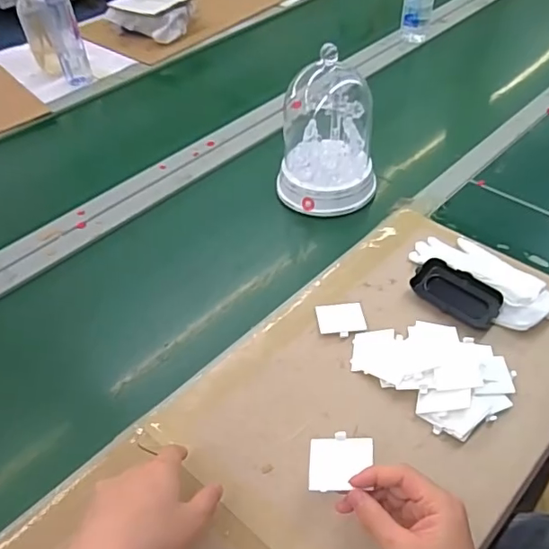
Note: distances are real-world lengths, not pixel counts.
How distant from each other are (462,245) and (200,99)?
890 mm

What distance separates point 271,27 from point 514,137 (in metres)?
0.810

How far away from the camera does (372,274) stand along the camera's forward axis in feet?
2.228

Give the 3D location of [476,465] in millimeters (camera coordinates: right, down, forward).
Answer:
(201, 190, 469)

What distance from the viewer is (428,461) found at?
47.3 cm

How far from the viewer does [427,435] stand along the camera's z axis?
500 mm

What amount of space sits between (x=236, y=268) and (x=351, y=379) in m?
0.355

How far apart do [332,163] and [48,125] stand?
601mm

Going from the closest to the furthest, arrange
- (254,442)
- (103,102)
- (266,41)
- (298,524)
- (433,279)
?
1. (298,524)
2. (254,442)
3. (433,279)
4. (103,102)
5. (266,41)

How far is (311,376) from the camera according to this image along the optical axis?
1.852ft

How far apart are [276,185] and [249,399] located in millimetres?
405

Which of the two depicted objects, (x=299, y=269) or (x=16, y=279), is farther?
(x=299, y=269)

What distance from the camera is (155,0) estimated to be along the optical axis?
1.268m

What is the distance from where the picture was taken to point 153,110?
126.4 centimetres

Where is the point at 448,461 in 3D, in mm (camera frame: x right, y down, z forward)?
(175, 187, 474)

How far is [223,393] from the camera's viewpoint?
1.828ft

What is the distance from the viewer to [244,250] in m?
0.852

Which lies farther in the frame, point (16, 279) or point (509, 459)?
point (16, 279)

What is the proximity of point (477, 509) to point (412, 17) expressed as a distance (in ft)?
3.552

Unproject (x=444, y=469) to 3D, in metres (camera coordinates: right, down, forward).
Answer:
(0.167, 0.192, 0.465)

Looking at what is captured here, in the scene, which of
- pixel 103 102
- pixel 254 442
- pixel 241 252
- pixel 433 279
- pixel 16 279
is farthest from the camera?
pixel 103 102

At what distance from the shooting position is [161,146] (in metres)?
1.289

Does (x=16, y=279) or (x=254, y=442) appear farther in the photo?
(x=16, y=279)
